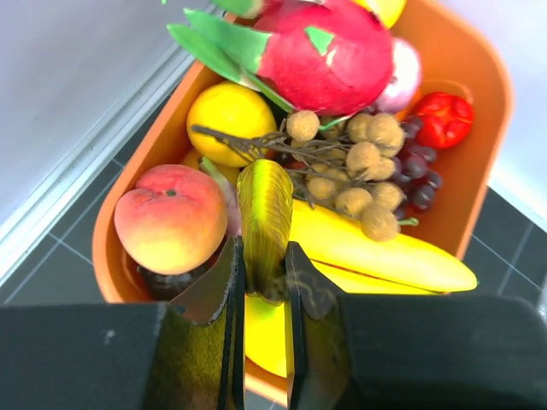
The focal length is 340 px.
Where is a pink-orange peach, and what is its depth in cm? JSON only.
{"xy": [172, 219], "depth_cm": 21.8}
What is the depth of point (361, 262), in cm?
21.1
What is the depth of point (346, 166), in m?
0.249
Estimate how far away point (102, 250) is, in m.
0.228
